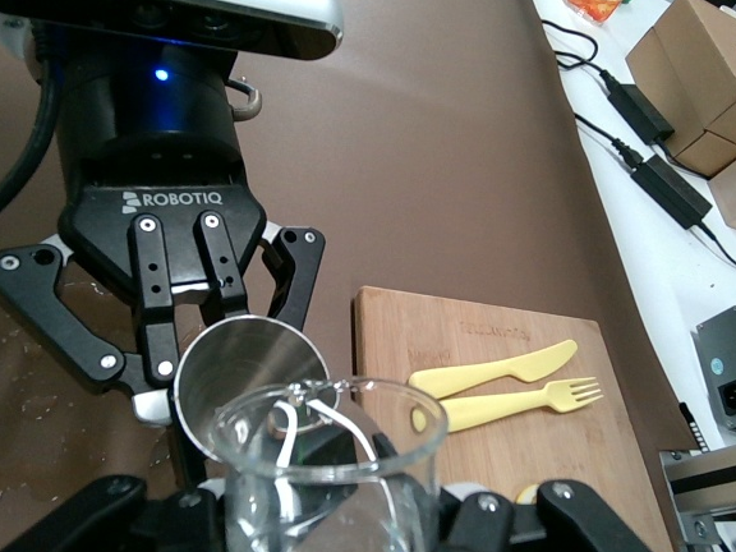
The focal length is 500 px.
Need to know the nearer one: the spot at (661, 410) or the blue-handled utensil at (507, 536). no blue-handled utensil in this image
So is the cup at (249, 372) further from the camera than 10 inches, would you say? nope
